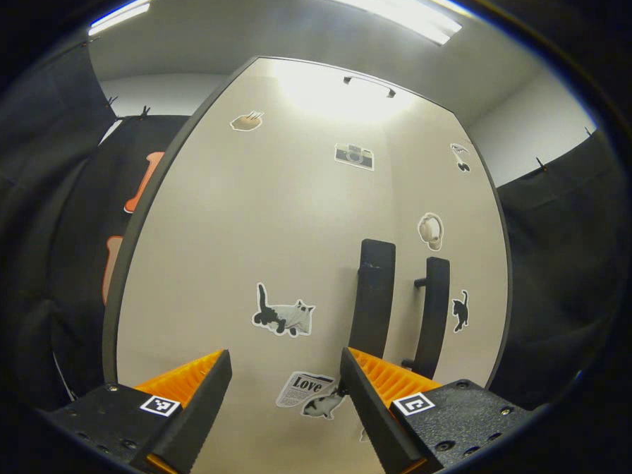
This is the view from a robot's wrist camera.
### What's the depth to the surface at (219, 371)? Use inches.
4.1 in from the camera.

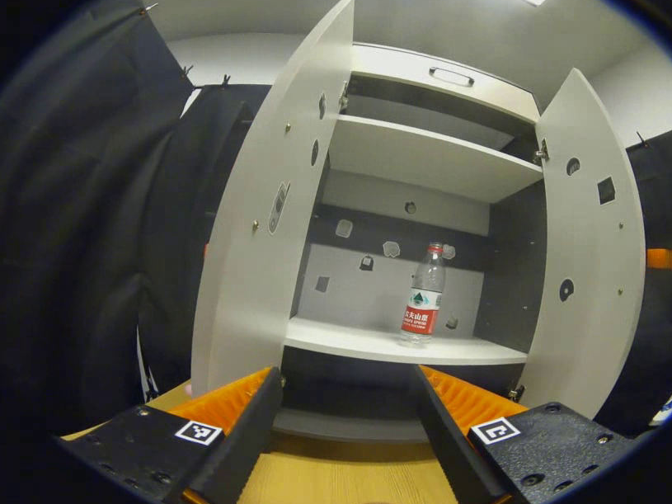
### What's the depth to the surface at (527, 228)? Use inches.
20.2 in from the camera.

